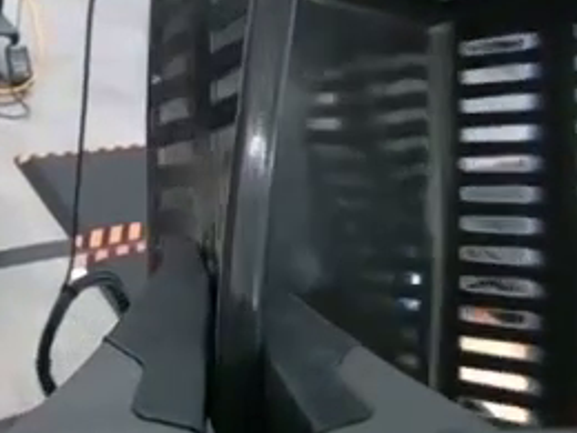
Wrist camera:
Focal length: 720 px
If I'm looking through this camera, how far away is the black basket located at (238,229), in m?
0.088m
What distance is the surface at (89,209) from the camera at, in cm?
229.0cm
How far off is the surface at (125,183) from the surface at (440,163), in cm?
233.9cm
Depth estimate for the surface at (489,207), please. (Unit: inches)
10.1in
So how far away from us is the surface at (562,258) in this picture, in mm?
247mm
